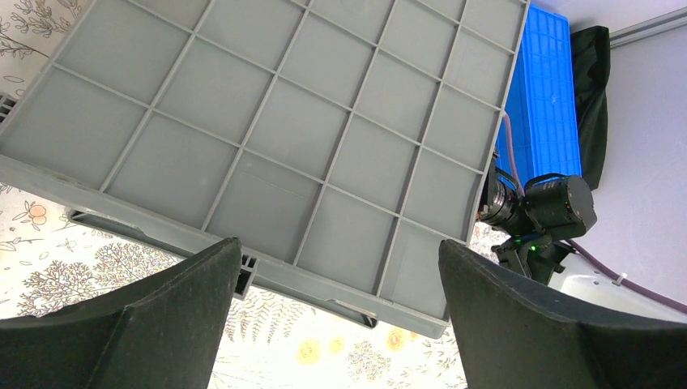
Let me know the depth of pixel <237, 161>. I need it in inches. 7.5
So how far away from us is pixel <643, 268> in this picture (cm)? 72.8
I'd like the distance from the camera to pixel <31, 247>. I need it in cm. 28.3
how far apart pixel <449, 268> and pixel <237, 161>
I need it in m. 0.124
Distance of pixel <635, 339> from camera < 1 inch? no
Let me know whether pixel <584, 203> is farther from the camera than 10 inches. yes
